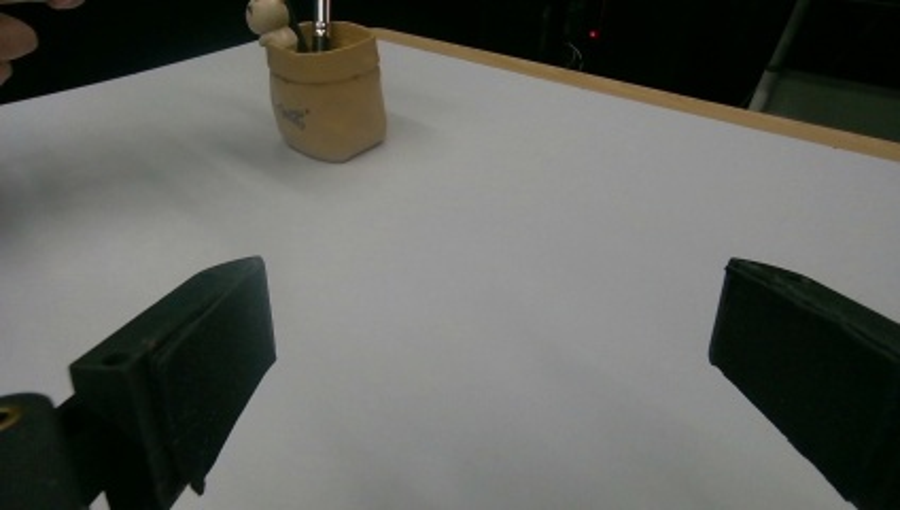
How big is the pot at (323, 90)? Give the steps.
Real size: about 7.4 cm
Edge pixels: (321, 51), (334, 163)
Apparent size = sqrt((334 - 321)^2 + (163 - 51)^2) = 113 px
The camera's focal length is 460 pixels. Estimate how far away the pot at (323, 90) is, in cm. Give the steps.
Distance = focal length * real size / apparent size = 460 * 7.4 / 113 = 30.1 cm
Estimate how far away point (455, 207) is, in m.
0.286
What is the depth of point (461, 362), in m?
0.196
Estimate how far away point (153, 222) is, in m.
0.279
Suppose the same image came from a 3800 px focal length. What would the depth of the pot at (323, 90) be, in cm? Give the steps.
Distance = focal length * real size / apparent size = 3800 * 7.4 / 113 = 248.8 cm
